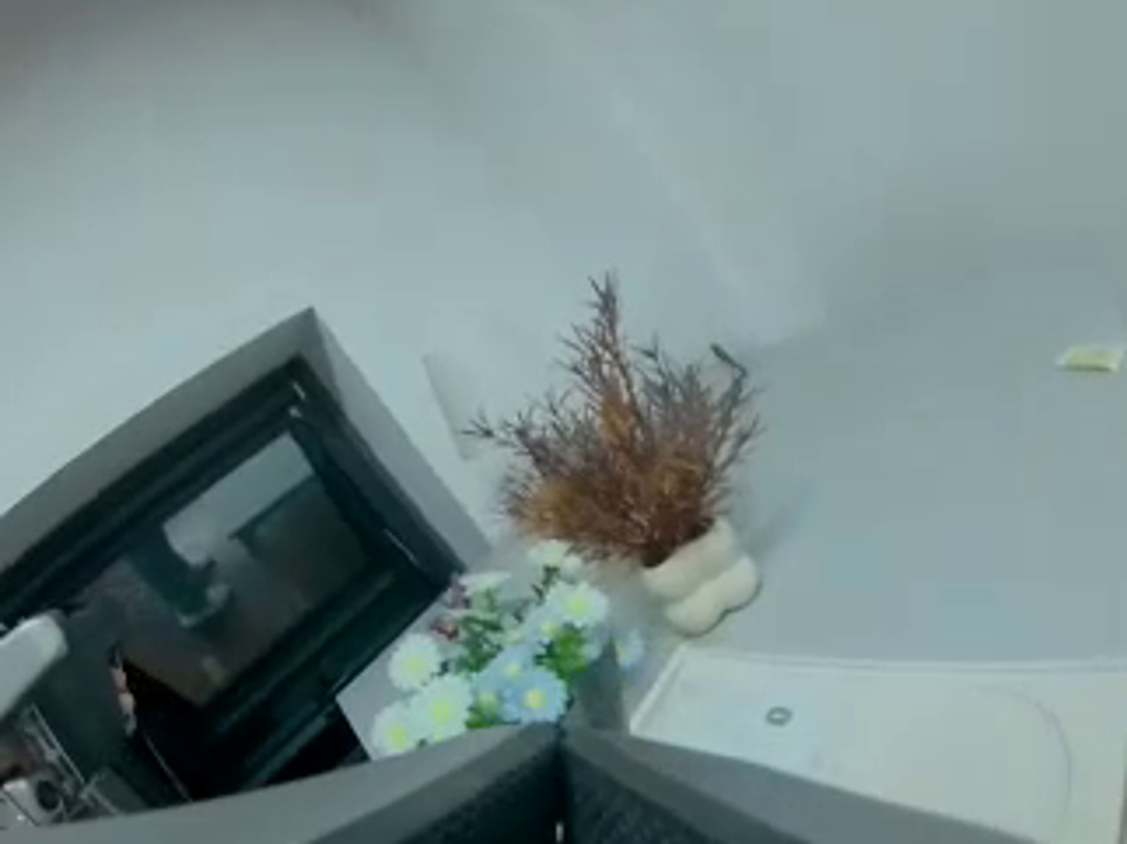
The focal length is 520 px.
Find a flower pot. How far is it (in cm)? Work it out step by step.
Position in the image: (705, 579)
Opposite edges: (662, 609), (748, 553)
Apparent size = sqrt((748 - 662)**2 + (609 - 553)**2) = 103 px
Actual size ~ 8.5 cm
Depth = focal length * actual size / apparent size = 520 * 8.5 / 103 = 42.9 cm
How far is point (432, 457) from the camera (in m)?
1.028
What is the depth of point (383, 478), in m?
1.254
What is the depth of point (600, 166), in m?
1.035
